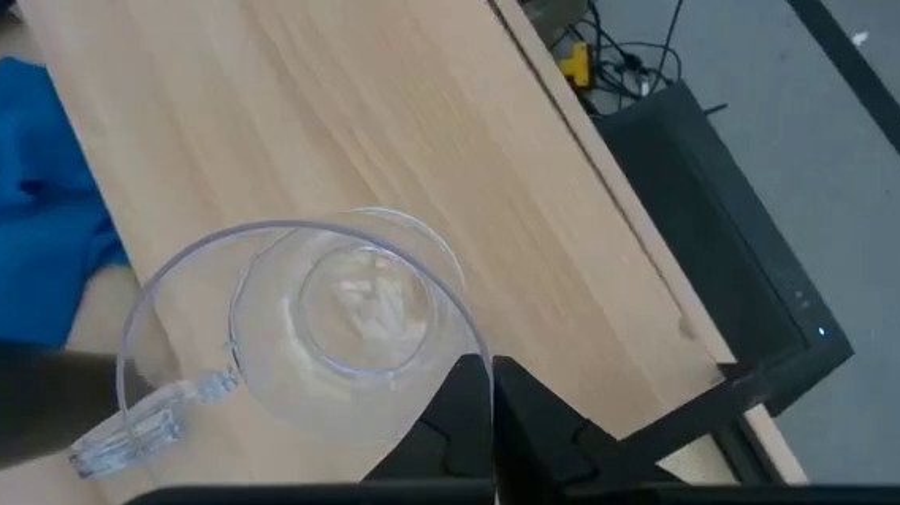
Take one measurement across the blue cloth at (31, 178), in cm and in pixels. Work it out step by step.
Real span ≈ 20.8 cm
Endpoints: (5, 57), (66, 339)
Span in the image = √((66 - 5)² + (339 - 57)²) = 289 px
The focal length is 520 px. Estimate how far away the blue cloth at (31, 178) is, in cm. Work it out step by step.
Distance = focal length · real span / span in the image = 520 · 20.8 / 289 = 37.4 cm
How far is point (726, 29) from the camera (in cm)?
135.8
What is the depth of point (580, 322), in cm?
21.7
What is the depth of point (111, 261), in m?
0.378
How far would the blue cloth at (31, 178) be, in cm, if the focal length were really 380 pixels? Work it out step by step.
Distance = focal length · real span / span in the image = 380 · 20.8 / 289 = 27.3 cm
